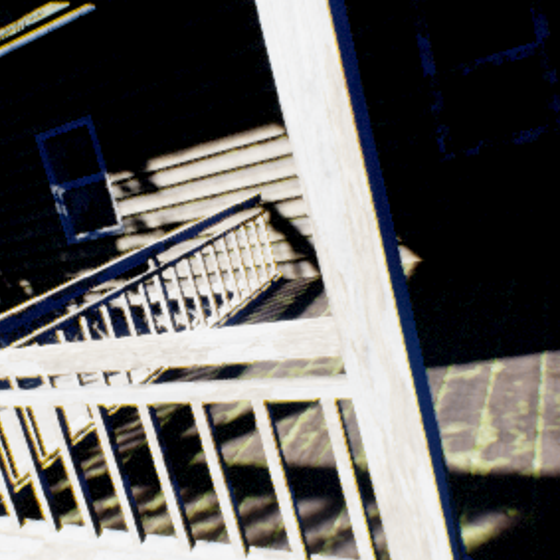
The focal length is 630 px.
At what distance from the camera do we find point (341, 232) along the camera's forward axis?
1949mm

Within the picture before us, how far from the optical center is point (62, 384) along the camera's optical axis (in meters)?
8.89

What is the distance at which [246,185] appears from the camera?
294 inches

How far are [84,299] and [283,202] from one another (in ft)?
11.3

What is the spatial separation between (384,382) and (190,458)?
2.06 m

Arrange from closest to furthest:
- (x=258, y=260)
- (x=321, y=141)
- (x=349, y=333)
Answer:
(x=321, y=141) → (x=349, y=333) → (x=258, y=260)

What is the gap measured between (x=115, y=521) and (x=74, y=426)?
1.22m

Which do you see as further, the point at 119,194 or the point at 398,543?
the point at 119,194

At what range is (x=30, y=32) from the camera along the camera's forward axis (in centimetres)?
641

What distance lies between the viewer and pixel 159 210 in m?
7.98

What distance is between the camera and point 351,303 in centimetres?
201

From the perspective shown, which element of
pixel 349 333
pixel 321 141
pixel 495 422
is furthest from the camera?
pixel 495 422

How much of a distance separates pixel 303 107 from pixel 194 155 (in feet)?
19.3

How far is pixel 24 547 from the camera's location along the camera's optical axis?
9.82 ft

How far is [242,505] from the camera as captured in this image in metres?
3.18

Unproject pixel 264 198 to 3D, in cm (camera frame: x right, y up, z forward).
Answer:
(-23, 94, 744)

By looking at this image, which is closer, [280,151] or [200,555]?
[200,555]

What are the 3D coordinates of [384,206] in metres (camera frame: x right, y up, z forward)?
(0.30, 0.22, 2.02)

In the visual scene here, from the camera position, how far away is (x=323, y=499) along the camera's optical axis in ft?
10.2

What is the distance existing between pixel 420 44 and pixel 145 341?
5.04 metres

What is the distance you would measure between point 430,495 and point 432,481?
0.05 meters

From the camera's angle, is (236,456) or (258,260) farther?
(258,260)

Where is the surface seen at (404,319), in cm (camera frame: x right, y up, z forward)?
(36, -12, 205)
